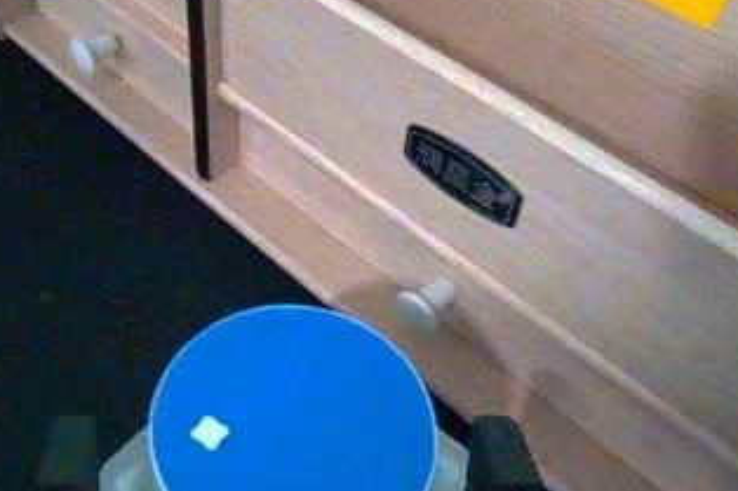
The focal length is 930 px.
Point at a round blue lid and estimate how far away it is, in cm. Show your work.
Position in the image: (290, 428)
Edges: (151, 436), (435, 436)
Size in the image = 435 - 151 = 284 px
Real size ≈ 5.2 cm
Depth = focal length · real size / size in the image = 930 · 5.2 / 284 = 17.0 cm
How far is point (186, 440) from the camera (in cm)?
16.9
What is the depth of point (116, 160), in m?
0.297
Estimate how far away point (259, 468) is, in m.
0.165
